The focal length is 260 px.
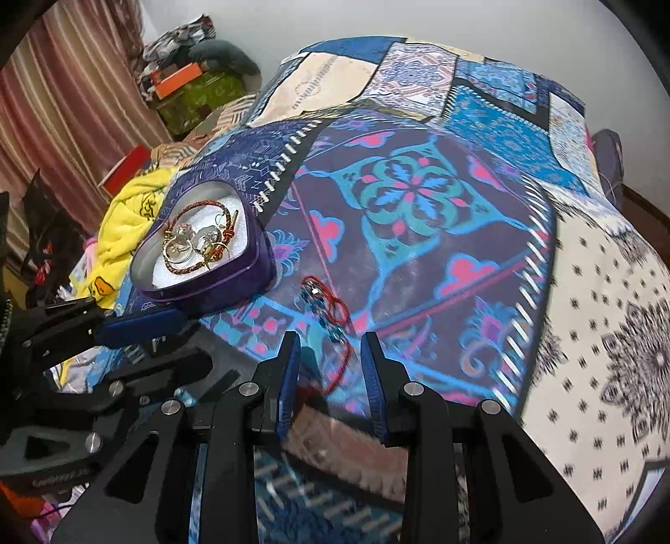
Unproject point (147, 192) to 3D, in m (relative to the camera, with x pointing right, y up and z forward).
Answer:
(-0.365, 0.171, 0.414)

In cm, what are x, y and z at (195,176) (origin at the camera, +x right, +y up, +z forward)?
(-14.2, 10.8, 24.0)

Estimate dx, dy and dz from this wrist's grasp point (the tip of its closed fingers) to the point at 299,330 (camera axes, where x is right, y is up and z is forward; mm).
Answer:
(-16, 7, 13)

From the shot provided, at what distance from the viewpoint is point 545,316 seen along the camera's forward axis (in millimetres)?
111

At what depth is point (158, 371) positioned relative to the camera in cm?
9.0

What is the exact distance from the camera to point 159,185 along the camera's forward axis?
16.48 inches

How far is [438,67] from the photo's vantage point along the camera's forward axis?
0.380 meters

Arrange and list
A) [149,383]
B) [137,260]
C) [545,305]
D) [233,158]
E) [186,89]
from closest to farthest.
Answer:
1. [149,383]
2. [545,305]
3. [137,260]
4. [233,158]
5. [186,89]

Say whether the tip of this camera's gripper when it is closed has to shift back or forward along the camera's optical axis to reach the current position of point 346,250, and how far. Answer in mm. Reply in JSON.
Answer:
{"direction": "forward", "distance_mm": 28}

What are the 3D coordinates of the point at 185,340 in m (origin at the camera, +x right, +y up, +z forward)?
(-0.090, -0.040, 0.144)

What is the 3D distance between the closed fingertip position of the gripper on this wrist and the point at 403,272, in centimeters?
5.9

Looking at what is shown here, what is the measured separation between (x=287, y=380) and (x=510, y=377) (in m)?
0.117

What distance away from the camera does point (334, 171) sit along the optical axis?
182 mm

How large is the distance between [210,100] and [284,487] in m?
1.703

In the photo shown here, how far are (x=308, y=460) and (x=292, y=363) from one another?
56 mm

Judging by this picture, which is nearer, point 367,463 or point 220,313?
point 367,463

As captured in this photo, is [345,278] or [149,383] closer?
[149,383]

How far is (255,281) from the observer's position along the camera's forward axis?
15.1 centimetres

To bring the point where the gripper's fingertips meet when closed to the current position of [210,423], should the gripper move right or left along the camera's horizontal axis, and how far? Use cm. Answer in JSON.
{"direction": "left", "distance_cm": 3.6}

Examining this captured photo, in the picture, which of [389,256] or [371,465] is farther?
[389,256]

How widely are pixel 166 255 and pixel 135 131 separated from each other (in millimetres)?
1831

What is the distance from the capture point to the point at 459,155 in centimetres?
16.7

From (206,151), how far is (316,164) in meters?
0.247

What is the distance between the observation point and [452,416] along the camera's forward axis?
6.5 centimetres

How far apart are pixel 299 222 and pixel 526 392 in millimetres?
182

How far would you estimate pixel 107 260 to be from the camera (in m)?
0.365

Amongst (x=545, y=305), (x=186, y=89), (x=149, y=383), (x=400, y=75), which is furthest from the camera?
(x=186, y=89)
